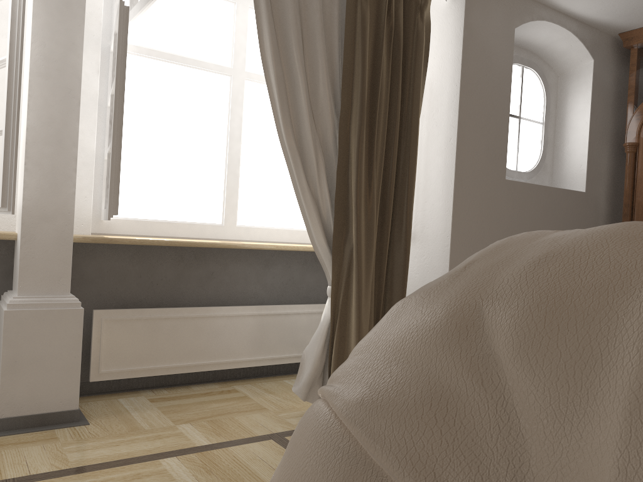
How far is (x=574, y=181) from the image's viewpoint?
3666 mm

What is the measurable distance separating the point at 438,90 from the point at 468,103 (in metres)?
0.19

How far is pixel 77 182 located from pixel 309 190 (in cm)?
115

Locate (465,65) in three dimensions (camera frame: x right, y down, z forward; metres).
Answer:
(0.76, -0.92, 2.93)

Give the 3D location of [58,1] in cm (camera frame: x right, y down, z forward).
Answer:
(-110, -100, 233)

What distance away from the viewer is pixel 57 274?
2.37m

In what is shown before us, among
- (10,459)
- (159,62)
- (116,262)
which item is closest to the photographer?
(10,459)

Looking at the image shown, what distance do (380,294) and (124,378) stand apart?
1.40 metres

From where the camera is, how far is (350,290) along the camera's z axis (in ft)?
8.75

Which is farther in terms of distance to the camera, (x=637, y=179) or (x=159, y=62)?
(x=637, y=179)

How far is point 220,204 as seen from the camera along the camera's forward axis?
3329mm

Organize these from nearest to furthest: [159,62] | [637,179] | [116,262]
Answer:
1. [116,262]
2. [159,62]
3. [637,179]

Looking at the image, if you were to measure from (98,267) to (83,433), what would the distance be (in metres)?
0.86

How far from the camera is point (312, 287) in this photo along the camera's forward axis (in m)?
3.53

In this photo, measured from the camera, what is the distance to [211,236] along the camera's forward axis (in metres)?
3.26

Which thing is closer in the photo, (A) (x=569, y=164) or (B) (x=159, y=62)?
(B) (x=159, y=62)

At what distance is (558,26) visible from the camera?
3.38 meters

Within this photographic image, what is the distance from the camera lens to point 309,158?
8.63 ft

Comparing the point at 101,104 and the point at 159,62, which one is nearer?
the point at 101,104

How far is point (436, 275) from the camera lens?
3004mm

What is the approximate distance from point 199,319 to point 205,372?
1.16 ft

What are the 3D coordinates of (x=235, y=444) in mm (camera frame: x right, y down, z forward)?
(-350, 826, 2258)

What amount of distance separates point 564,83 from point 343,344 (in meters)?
2.45
